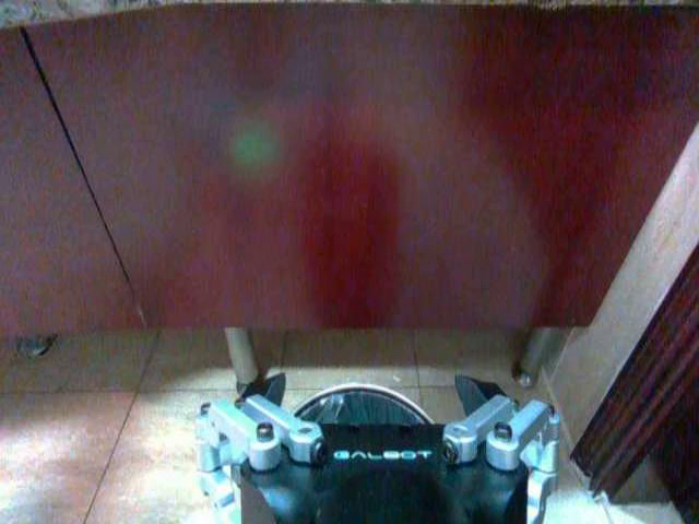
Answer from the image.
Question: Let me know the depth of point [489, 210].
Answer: ~50.2 cm

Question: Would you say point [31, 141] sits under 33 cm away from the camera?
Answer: no

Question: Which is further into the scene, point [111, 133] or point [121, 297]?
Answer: point [121, 297]

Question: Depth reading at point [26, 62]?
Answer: ~39.1 cm

